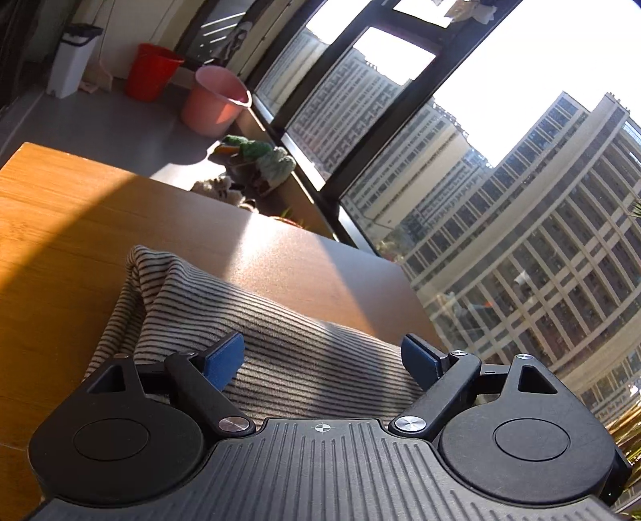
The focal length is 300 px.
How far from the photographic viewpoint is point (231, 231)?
28.9 cm

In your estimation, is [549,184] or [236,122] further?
[236,122]

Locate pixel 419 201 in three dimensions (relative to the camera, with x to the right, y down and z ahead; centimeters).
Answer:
(39.9, -26.3, 114.0)

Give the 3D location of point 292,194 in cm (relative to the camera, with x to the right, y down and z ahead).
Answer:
(-13.5, -34.5, 139.2)

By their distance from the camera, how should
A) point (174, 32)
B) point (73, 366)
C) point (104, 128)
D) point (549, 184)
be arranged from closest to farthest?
point (73, 366)
point (549, 184)
point (104, 128)
point (174, 32)

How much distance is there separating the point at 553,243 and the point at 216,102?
173.6cm

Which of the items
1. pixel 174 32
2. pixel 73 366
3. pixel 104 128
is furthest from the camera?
pixel 174 32

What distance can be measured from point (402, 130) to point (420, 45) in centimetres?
46.0

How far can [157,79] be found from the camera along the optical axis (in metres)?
1.306

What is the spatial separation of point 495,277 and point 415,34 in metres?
1.162

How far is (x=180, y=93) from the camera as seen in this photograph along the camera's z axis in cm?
163.8

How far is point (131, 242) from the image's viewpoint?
0.199 metres

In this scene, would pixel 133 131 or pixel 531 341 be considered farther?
pixel 133 131

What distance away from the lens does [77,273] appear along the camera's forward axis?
5.94 inches

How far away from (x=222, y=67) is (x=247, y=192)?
3.346 ft

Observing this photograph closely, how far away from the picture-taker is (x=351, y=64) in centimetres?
137.4

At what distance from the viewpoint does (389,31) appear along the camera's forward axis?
3.856 ft

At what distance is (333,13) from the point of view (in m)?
1.514

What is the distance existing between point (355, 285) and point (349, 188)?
3.458 ft

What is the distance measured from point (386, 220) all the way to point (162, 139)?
1173 mm

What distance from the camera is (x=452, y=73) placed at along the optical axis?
0.996m

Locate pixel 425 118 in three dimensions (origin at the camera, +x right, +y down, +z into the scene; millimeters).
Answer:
(447, -632, 1109)

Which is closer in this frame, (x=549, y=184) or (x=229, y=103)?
(x=549, y=184)
